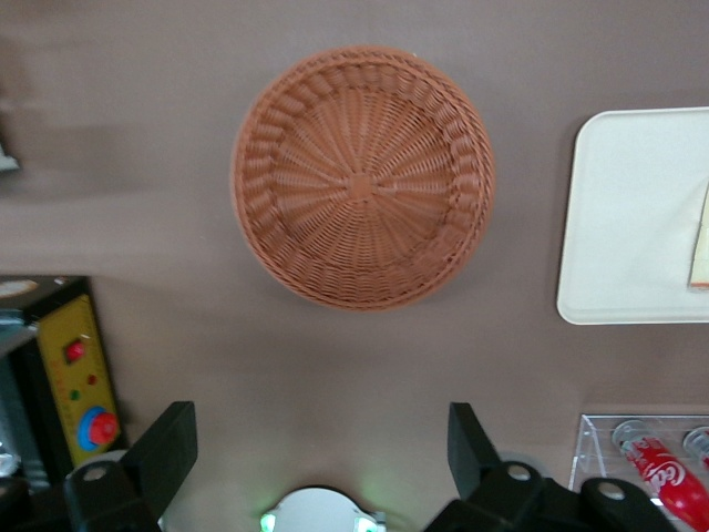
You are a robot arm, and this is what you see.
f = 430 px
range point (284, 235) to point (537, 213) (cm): 31.5
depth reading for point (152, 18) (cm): 48.2
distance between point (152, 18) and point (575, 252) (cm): 57.4
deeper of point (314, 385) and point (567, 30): point (314, 385)
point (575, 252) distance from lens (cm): 54.0
